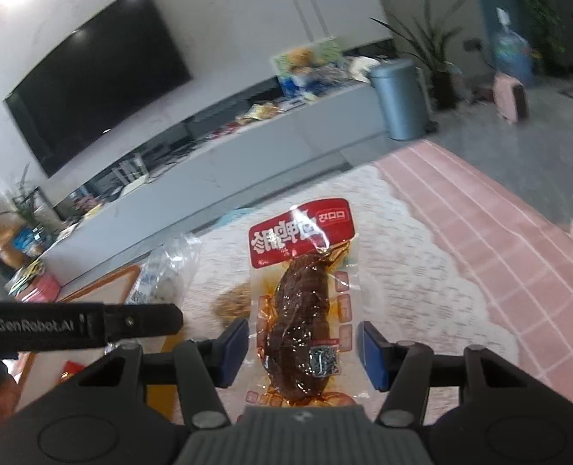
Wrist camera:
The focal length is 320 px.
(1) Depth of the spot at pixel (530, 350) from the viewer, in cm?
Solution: 20.8 cm
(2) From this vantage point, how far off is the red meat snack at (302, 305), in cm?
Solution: 13.8 cm
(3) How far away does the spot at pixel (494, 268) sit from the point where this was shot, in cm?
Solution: 29.4 cm
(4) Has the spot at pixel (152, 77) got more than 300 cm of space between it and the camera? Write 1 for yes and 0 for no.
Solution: 0
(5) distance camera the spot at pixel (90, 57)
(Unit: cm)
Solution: 137.3 cm
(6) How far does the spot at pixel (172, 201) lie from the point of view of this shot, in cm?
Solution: 177.2 cm
